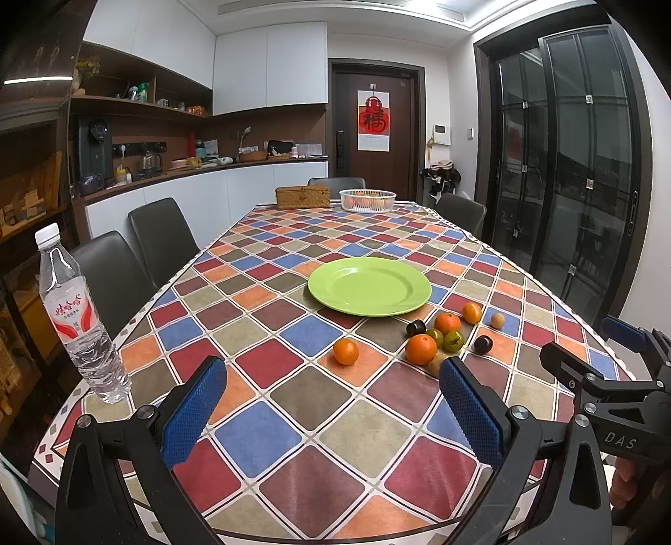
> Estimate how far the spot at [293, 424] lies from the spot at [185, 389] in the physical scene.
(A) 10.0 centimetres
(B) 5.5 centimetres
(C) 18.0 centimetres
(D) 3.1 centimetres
(C)
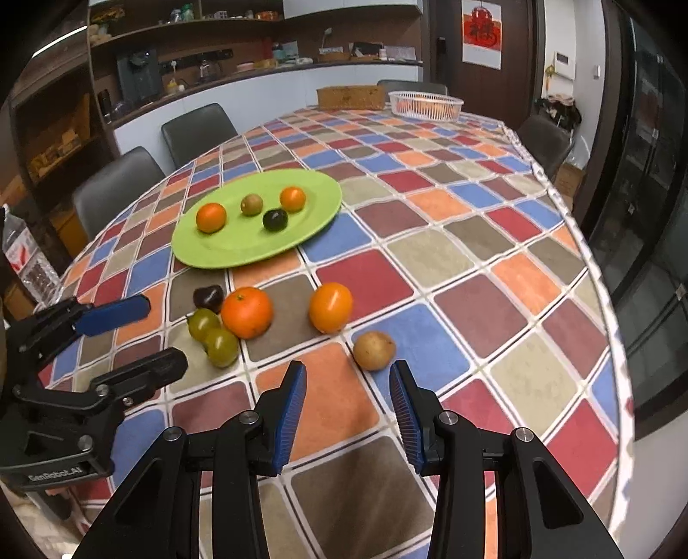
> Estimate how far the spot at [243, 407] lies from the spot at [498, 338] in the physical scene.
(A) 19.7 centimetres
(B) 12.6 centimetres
(A)
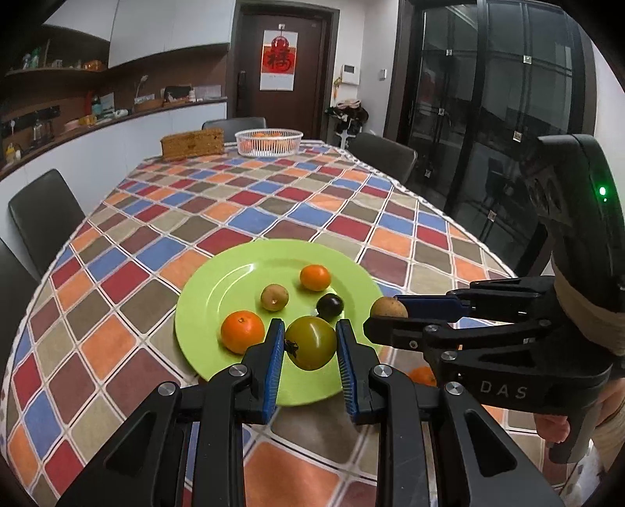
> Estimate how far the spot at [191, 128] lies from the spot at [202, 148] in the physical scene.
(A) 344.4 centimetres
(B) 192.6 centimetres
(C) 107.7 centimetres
(C)
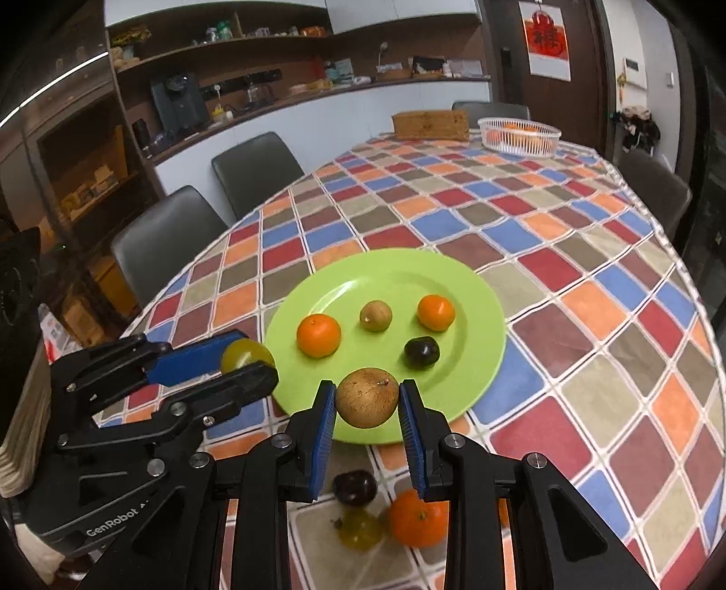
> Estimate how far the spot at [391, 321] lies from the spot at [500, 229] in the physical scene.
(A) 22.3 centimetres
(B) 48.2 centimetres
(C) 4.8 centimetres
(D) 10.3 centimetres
(A)
